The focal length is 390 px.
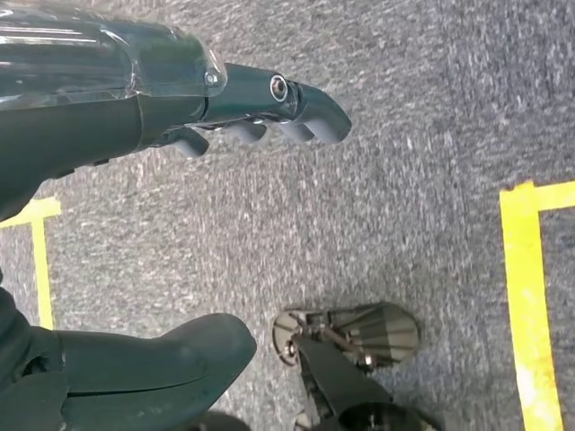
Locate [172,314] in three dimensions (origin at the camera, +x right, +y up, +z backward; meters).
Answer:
(-0.234, -0.202, -0.774)

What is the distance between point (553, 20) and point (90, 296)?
97.3 cm

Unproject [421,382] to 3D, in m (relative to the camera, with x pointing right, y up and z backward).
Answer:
(0.213, -0.267, -0.633)

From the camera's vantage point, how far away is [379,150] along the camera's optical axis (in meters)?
0.645

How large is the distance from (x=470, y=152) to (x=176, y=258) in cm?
55.4

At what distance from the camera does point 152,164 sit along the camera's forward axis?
30.83 inches

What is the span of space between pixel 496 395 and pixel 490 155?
0.360 m

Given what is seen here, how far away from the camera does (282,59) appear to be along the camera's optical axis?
69.0 cm

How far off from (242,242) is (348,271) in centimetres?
20.0

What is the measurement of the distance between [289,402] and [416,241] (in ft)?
1.197

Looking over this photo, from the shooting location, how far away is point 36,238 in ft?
2.930

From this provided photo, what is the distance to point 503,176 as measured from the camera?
592 millimetres

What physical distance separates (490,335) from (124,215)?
27.91 inches

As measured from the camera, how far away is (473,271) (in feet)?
1.995

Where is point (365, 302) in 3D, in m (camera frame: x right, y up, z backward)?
(0.128, -0.144, -0.658)

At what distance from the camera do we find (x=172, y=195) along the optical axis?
30.24 inches

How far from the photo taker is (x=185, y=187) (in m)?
0.758

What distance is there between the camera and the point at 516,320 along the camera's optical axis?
0.592 m
